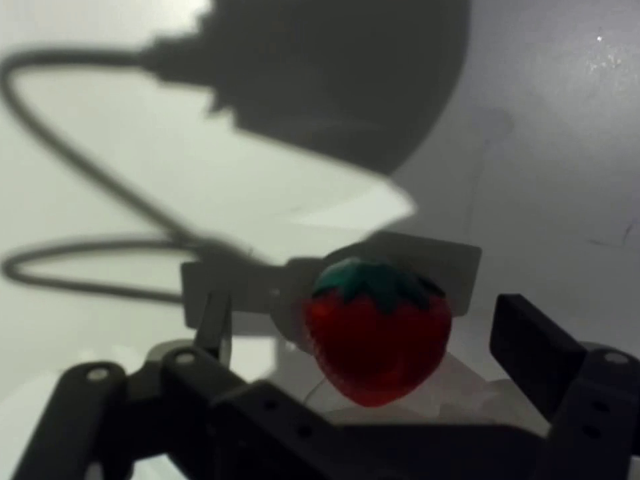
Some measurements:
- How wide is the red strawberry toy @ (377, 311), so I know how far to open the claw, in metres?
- 0.046 m
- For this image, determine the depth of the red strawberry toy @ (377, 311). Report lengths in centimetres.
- 15.0 cm
